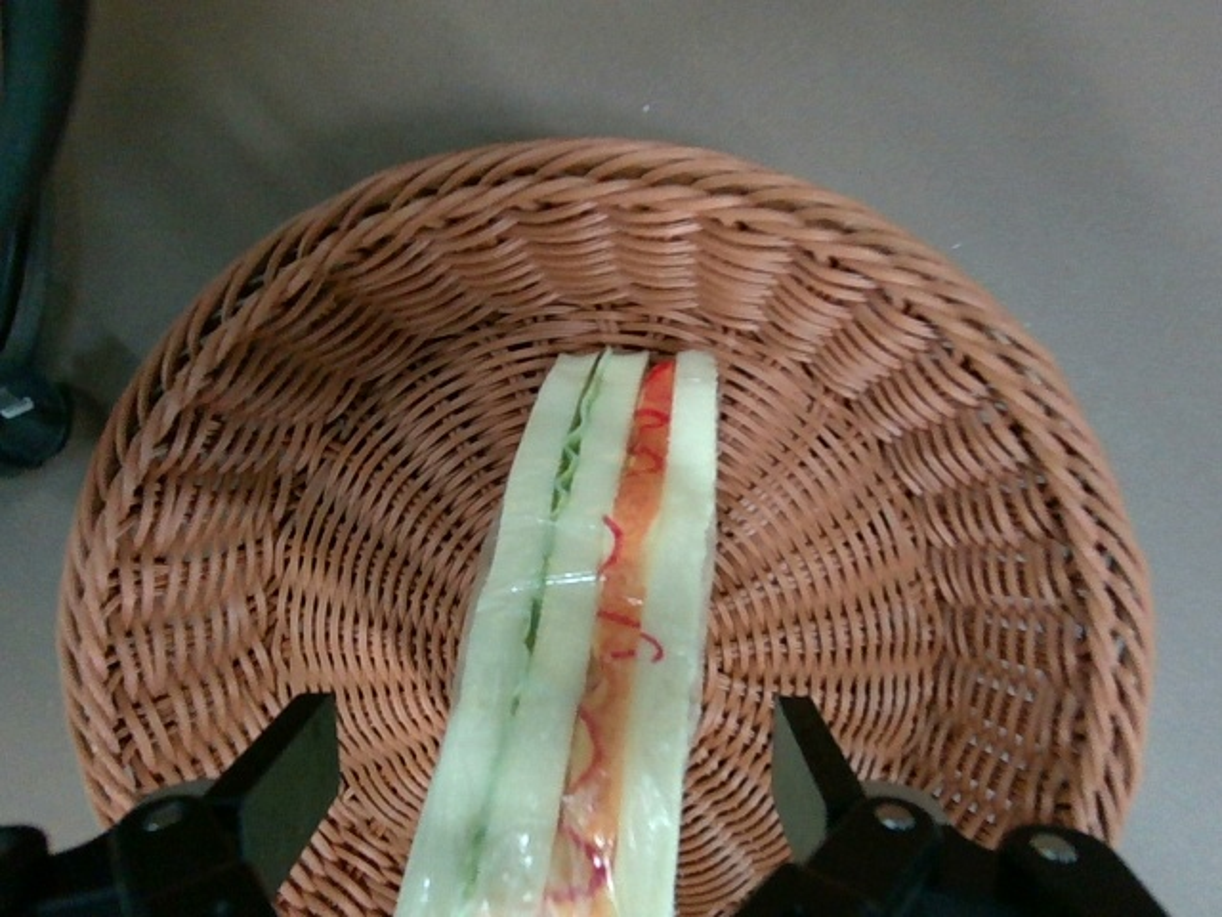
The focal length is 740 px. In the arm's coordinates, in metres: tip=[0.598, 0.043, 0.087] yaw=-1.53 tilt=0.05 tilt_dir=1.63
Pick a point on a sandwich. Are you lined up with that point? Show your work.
Sandwich: pixel (592, 633)
Where the gripper would land: (561, 705)
Gap right in the picture ≈ 0.008 m
Gap up in the picture ≈ 0.019 m
Picture right, in the arm's axes = (cos(yaw), sin(yaw)) = (cos(-1.53), sin(-1.53)) = (0.041, -0.999)
Picture up, in the arm's axes = (-sin(yaw), cos(yaw)) = (0.999, 0.041)
Move = gap right × picture right + gap up × picture up = 0.008 × (0.041, -0.999) + 0.019 × (0.999, 0.041) = (0.019, -0.007) m
New position = tip + move = (0.598, 0.043) + (0.019, -0.007) = (0.617, 0.036) m
Length of the move = √(0.019² + (-0.007)²) = 0.02025 m
Lined up (within 0.02 m)? 0.02025 ≥ 0.02, so no
